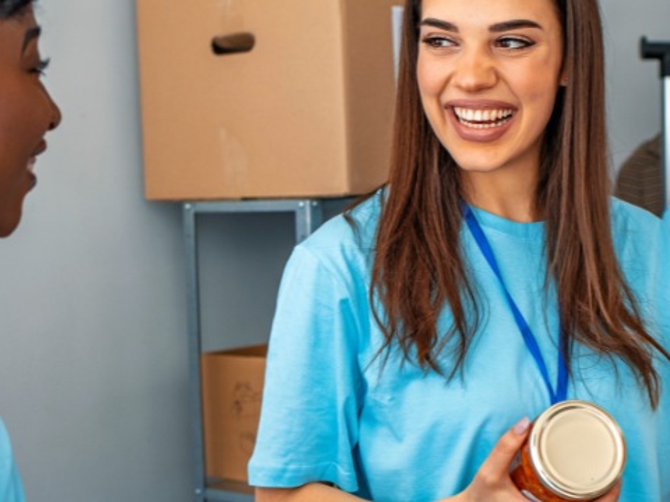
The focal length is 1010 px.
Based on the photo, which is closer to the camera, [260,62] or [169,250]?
[260,62]

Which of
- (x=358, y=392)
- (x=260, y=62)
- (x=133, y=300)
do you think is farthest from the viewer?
(x=133, y=300)

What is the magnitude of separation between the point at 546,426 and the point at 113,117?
165 cm

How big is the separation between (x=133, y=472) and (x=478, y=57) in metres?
1.60

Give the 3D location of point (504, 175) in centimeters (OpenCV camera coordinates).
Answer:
(19, -9, 112)

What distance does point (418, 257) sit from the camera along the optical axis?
105 cm

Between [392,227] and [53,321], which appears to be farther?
[53,321]

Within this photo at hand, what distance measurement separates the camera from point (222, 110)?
202 centimetres

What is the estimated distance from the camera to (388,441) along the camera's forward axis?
102 centimetres

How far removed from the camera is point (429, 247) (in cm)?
106

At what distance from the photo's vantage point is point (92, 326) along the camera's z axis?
225 cm

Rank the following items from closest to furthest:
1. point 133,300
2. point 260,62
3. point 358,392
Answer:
1. point 358,392
2. point 260,62
3. point 133,300

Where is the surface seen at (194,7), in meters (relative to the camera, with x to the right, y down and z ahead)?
(-0.28, -0.48, 2.04)

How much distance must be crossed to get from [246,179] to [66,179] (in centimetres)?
42

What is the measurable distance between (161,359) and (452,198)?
1412mm

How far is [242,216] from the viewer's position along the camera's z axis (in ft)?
8.13

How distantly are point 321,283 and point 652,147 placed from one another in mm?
1703

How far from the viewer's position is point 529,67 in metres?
1.06

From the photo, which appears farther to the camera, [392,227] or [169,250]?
[169,250]

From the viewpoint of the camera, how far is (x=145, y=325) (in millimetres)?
2346

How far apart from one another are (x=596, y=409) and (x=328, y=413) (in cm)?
29

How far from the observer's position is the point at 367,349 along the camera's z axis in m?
1.02

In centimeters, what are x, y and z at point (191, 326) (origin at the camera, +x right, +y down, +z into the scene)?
(-30, 16, 221)
